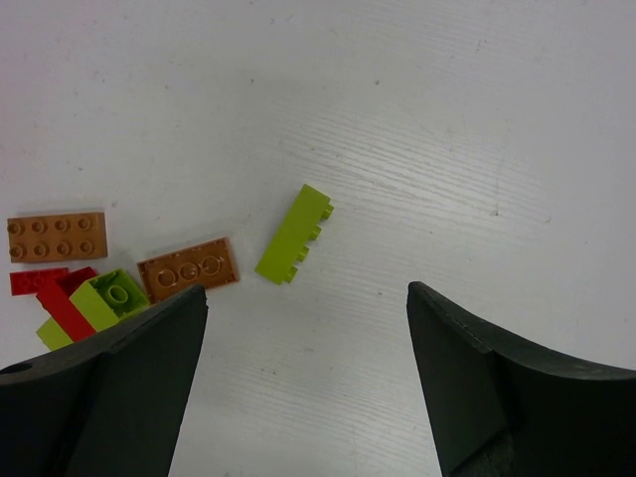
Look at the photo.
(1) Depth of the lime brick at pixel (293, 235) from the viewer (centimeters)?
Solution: 25 centimeters
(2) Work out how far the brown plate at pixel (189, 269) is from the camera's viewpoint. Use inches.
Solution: 11 inches
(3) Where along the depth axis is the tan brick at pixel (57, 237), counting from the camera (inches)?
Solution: 11 inches
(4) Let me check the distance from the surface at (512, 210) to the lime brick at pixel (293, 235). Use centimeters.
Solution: 16 centimeters
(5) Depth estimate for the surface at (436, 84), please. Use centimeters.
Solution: 27 centimeters
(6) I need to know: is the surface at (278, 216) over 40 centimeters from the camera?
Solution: no
